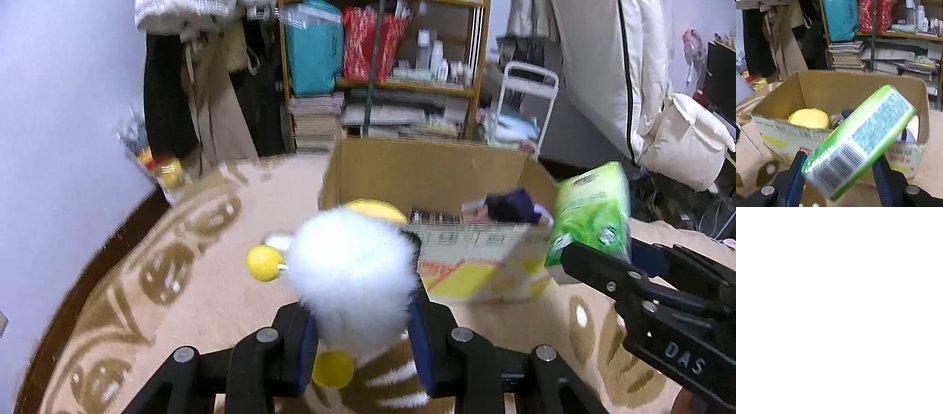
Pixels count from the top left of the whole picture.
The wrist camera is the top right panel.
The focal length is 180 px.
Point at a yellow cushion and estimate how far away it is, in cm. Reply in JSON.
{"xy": [809, 117], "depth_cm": 32.7}
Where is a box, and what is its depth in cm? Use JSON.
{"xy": [782, 100], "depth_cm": 31.7}
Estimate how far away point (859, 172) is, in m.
0.09
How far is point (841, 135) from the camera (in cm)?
9.9
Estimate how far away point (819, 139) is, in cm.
21.2
